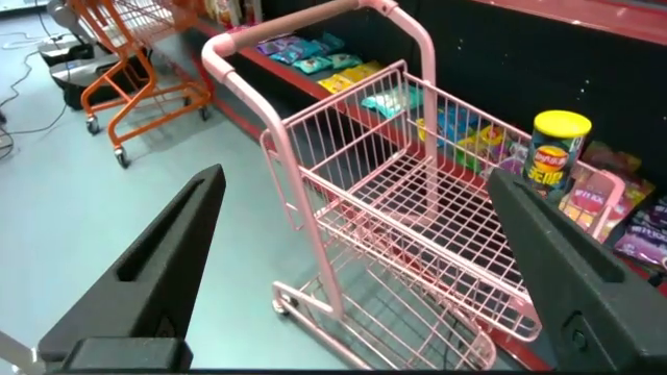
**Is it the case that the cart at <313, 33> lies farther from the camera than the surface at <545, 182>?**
Yes.

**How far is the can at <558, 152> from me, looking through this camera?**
0.47 metres, roughly.

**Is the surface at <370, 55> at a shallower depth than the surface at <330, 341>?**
No.

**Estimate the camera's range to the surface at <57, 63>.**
I'd say 2.08 metres.

